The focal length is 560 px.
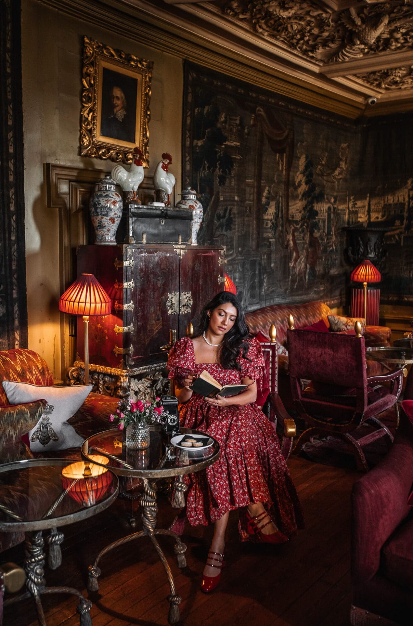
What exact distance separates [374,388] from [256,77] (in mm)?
4085

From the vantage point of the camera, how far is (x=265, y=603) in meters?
2.90

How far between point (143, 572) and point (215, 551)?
0.44 meters

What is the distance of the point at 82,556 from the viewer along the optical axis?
3.32 metres

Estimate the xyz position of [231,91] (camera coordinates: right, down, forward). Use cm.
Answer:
(29, -258, 649)

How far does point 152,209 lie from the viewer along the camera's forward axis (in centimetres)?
482

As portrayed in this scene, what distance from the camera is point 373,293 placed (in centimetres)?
912

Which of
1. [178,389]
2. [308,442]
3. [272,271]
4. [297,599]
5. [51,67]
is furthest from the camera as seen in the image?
[272,271]

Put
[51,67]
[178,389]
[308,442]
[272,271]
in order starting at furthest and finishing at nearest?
[272,271] > [308,442] > [51,67] > [178,389]

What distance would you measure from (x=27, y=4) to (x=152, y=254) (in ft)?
7.02

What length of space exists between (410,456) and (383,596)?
745 millimetres

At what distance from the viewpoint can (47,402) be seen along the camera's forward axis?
3494 mm

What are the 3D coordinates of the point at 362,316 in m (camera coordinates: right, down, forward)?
(2.54, 0.05, 9.06)

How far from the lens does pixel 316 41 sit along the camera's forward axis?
6484mm

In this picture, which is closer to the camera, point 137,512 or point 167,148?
point 137,512

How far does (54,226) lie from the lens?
4.69 m

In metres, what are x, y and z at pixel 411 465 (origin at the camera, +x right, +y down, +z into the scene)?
(1.06, 0.79, 2.88)

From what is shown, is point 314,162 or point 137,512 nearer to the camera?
point 137,512

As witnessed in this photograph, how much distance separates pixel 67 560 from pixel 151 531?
66 centimetres

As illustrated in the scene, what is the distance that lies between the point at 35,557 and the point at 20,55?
3.59 meters

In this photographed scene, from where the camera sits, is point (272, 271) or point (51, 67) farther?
point (272, 271)

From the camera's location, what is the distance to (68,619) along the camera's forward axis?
9.05 feet

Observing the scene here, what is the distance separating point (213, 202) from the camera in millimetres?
6426
